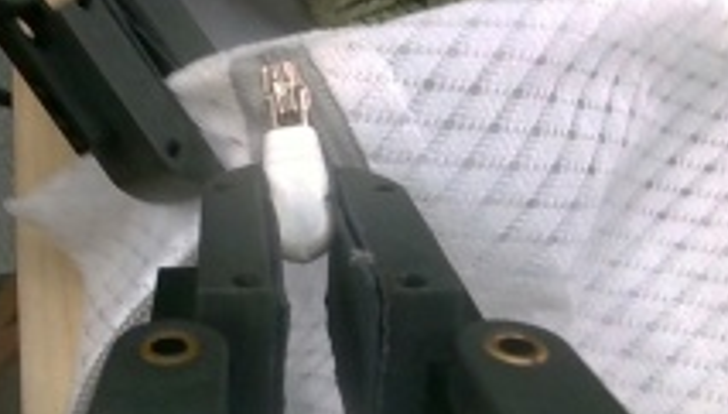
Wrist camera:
Q1. How far into the scene is point (644, 319), counting from the camera? Round it. Spell it out.
A1. seventeen centimetres

Q2. Distance from point (206, 63) to point (510, 302)? Round it. Spell it out.
A2. eight centimetres

Q3. At what distance from the camera does point (193, 292) appear? Round it. Spell it out.
A3. eight centimetres

Q4. From the camera's viewpoint, is point (206, 63) closer in than point (510, 302)? (Y/N)
A4. Y

Q5. Given 30 centimetres, is point (575, 316) nearer the camera than that? (Y/N)
A5. Y

Q6. Guess how far point (415, 254) is from the lens. Round it. Spell it out.
A6. nine centimetres

Q7. What is the direct line distance between point (644, 319) and point (11, 39)? Round it. Spell it out.
A7. fourteen centimetres

